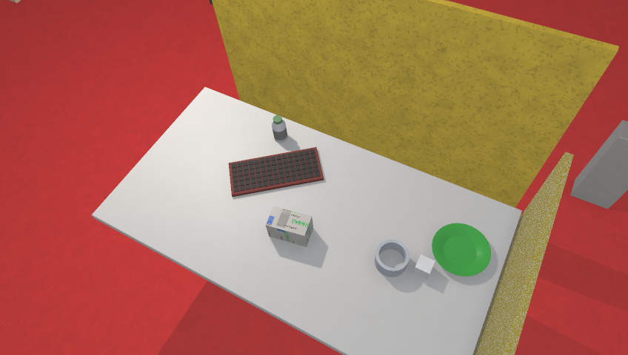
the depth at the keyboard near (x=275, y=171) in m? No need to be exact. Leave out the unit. 1.5
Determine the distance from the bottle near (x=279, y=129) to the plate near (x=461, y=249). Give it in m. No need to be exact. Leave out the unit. 0.7
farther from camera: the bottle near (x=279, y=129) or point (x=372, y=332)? bottle near (x=279, y=129)
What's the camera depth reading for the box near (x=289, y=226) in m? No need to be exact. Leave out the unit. 1.3
